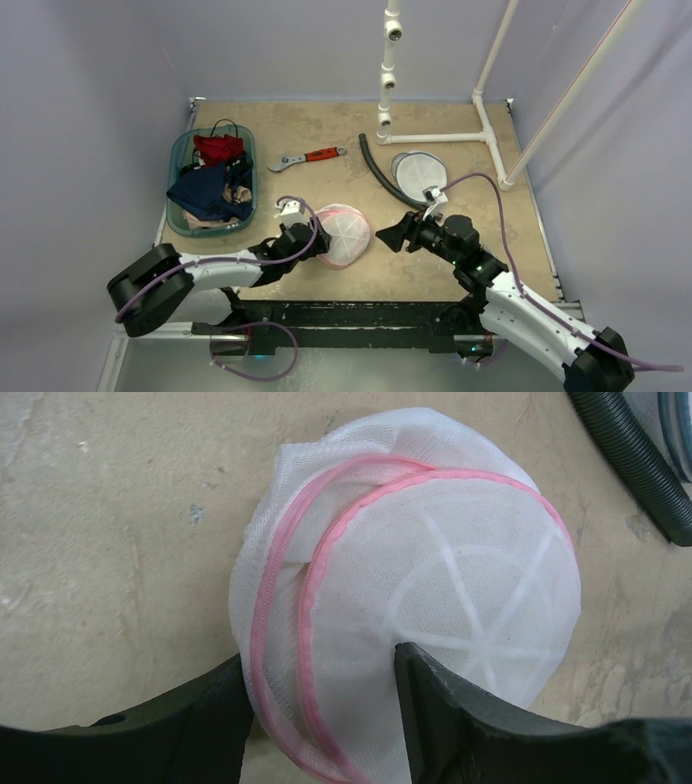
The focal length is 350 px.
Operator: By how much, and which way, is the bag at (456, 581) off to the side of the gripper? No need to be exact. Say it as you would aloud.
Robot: right: five centimetres
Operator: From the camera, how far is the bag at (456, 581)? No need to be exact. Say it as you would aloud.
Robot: fifteen centimetres
